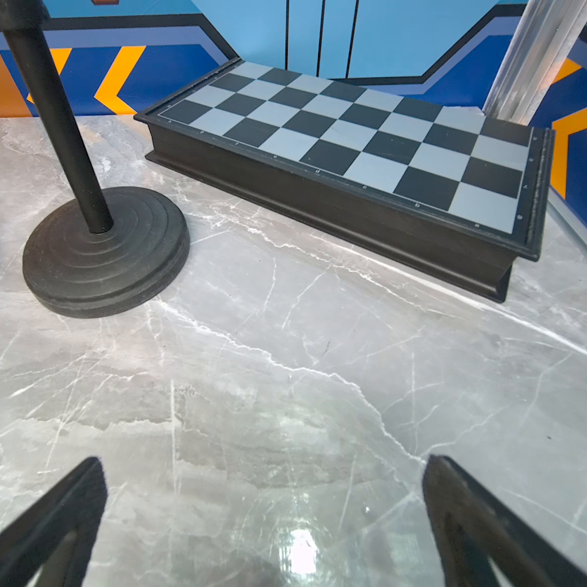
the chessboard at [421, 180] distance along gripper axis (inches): 6.8
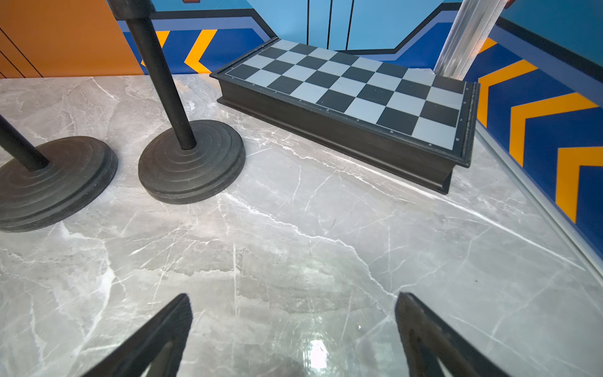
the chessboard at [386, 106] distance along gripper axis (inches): 7.4
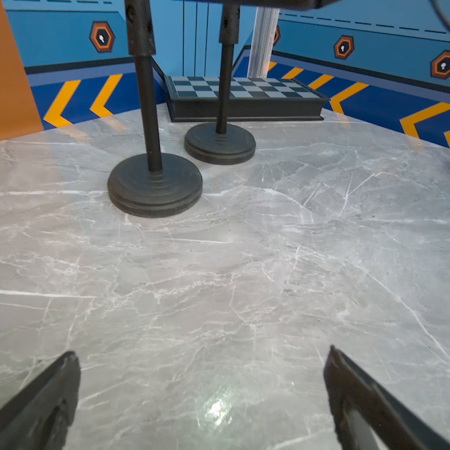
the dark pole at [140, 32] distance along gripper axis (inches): 7.7
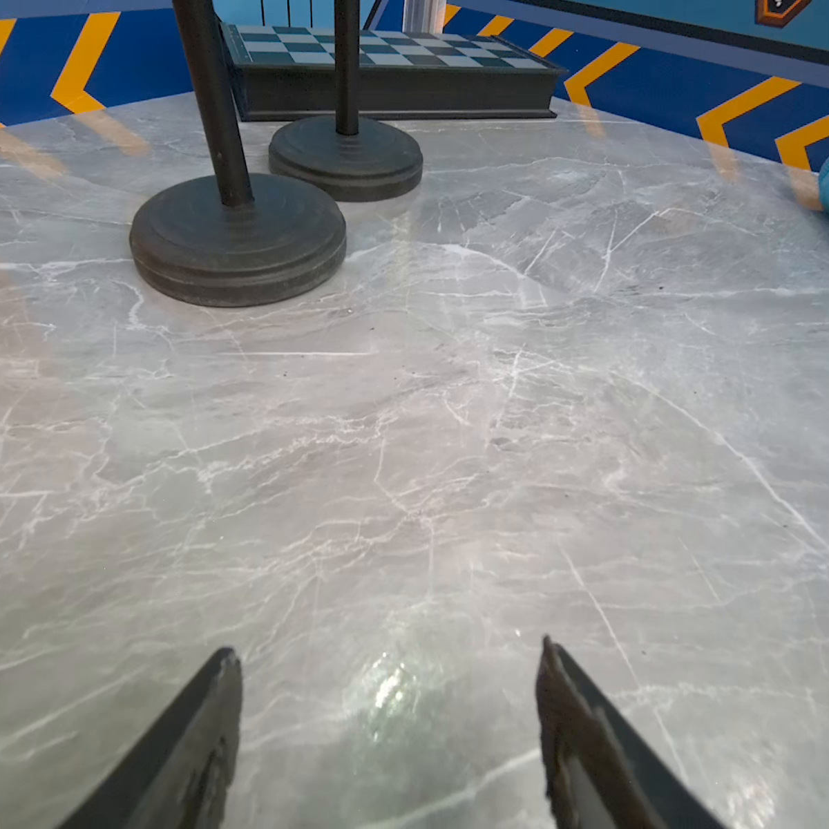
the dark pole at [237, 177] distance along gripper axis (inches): 7.9
